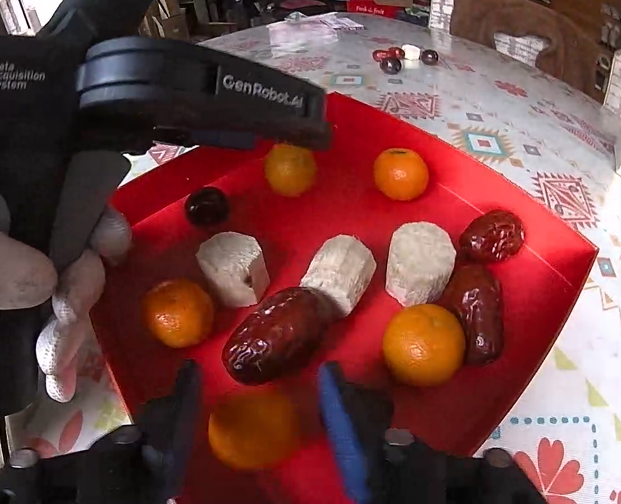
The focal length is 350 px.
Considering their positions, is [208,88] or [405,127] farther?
[405,127]

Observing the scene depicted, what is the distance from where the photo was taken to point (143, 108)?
74 mm

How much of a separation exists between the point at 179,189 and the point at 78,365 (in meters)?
0.134

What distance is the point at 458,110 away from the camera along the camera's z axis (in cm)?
32.6

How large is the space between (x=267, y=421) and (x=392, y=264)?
86 mm

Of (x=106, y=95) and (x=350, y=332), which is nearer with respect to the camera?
(x=106, y=95)

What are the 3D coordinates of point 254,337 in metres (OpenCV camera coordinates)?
(-0.022, 0.033, 0.133)

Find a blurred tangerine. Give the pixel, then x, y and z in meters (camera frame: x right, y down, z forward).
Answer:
[254,429], at (-0.017, 0.057, 0.101)

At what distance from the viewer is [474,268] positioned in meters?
0.151

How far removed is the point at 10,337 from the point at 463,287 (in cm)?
17.9

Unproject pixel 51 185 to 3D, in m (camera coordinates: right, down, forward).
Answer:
(-0.070, -0.020, 0.076)

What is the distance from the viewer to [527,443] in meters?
0.120

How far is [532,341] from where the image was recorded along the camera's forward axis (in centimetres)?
15.1

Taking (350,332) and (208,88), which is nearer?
(208,88)

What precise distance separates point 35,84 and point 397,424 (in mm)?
166

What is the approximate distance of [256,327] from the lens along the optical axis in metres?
0.135

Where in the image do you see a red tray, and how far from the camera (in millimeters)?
(543, 284), 174 millimeters

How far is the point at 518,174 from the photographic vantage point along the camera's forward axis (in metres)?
0.251

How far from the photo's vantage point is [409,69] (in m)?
0.411
